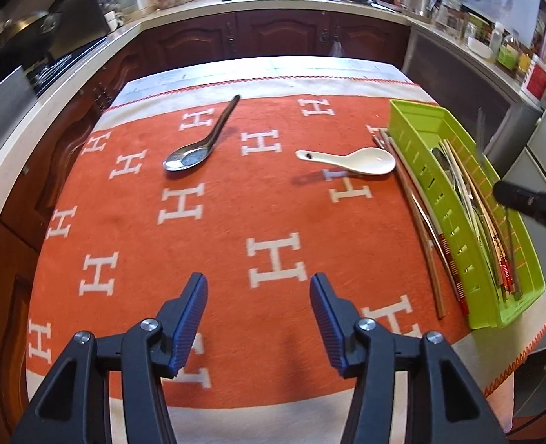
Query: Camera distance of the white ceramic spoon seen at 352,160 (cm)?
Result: 25.2 centimeters
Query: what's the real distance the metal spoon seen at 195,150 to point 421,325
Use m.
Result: 0.295 meters
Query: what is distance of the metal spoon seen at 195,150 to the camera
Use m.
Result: 0.262 meters
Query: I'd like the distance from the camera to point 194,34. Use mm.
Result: 649 millimeters
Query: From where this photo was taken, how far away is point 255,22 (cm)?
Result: 65.6 centimeters
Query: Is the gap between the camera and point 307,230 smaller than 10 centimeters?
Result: no
